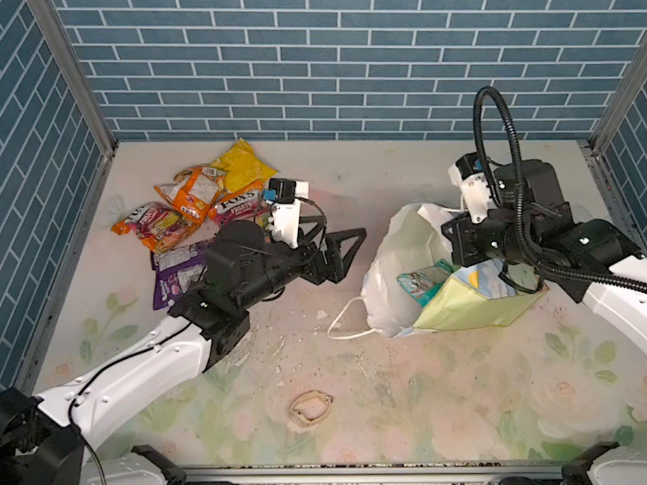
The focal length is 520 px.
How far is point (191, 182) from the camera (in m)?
1.083
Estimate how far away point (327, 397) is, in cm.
85.0
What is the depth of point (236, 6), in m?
1.016
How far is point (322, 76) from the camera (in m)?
1.140
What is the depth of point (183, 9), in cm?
101.8
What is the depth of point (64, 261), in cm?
109.5
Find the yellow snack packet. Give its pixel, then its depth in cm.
(243, 167), 115.7 cm
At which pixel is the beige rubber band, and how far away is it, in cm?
(299, 420), 82.0 cm
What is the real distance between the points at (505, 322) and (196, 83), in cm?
81.0
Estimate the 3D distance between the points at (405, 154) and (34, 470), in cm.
98.0
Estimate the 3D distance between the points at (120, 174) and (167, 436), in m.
0.617
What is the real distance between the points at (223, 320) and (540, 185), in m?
0.397
